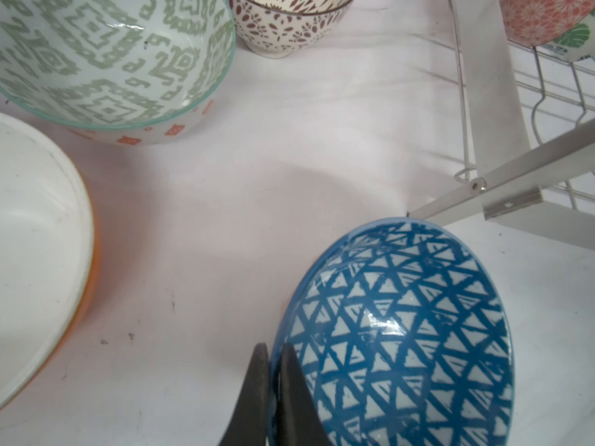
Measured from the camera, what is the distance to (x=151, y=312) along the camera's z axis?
0.136 metres

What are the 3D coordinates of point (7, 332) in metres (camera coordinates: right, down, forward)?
(-0.147, 0.052, 0.115)

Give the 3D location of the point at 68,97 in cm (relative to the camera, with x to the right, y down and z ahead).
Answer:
(-13.6, -6.9, 13.4)

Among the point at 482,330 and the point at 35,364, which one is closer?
the point at 35,364

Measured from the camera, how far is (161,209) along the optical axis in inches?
5.95

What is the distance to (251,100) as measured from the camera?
0.620 ft

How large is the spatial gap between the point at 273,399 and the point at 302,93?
195mm

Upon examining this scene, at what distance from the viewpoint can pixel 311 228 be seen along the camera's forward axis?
6.87 inches

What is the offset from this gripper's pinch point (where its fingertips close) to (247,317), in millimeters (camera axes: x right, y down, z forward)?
(-21, 4, 55)

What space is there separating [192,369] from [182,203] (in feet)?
0.298

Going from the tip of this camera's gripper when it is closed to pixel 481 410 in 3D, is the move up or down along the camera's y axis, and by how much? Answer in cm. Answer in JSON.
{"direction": "down", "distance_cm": 2.5}

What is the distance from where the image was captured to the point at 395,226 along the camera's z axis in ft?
0.364

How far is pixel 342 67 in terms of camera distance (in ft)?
0.726

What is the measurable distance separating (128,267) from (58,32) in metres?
0.136

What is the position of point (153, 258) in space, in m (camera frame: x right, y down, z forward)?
(-0.086, 0.020, 0.143)

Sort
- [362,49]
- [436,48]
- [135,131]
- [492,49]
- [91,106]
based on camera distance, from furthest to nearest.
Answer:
[436,48] > [362,49] > [492,49] > [91,106] > [135,131]

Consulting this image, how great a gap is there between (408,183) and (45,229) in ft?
0.801

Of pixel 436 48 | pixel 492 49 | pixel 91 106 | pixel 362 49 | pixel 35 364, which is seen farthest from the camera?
pixel 436 48

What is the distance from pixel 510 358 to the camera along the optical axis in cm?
11.4

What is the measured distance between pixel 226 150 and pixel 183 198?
4.4 cm

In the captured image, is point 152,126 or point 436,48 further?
point 436,48

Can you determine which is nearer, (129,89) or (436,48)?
(129,89)

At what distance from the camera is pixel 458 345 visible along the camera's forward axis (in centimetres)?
12.6

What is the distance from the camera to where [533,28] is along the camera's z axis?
198mm

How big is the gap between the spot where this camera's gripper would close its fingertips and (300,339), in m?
0.027

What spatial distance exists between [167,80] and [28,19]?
7.1 centimetres

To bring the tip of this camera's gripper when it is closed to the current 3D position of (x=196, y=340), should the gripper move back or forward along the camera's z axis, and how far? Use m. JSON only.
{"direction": "forward", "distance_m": 0.044}
